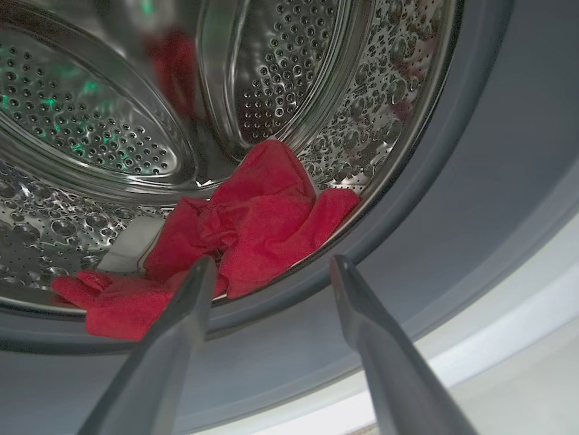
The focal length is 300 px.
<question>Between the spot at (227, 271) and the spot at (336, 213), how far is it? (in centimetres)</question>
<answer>7.5 centimetres.</answer>
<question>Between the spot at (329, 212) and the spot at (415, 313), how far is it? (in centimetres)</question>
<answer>7.7 centimetres.</answer>
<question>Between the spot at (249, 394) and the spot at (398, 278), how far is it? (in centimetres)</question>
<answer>9.7 centimetres.</answer>
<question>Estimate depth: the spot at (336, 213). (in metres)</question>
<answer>0.188 metres.</answer>
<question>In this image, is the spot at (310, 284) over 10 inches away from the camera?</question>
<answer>No.</answer>
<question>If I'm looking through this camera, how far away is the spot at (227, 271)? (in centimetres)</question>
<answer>17.4 centimetres.</answer>
